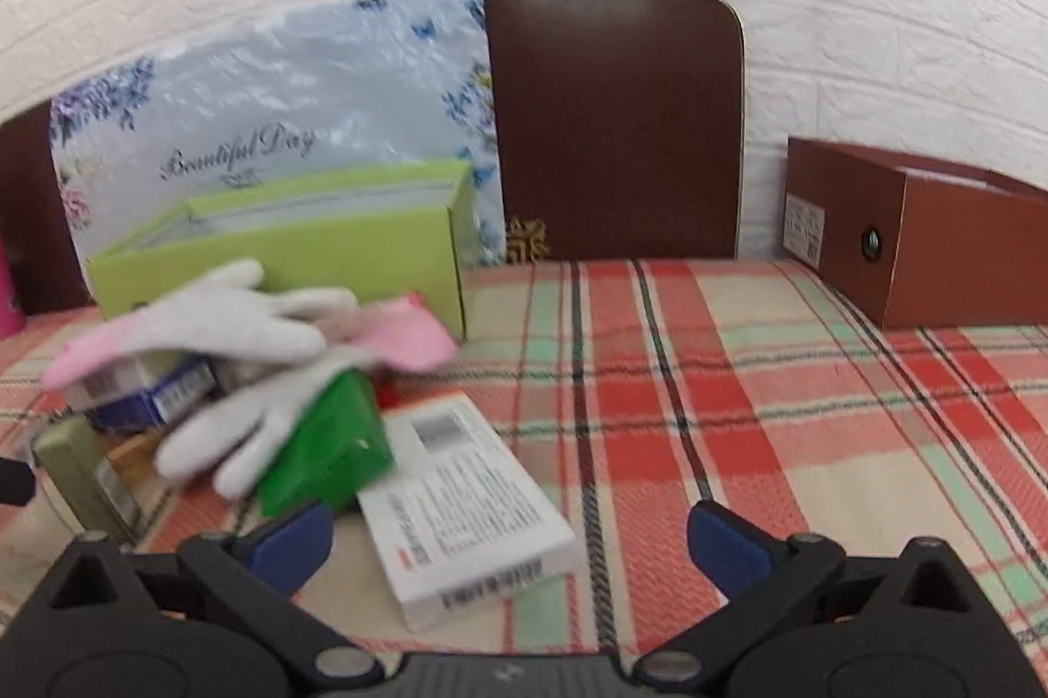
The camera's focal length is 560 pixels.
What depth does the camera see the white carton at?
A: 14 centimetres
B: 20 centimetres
B
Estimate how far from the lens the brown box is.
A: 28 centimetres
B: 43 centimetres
A
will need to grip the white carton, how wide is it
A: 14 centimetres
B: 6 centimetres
B
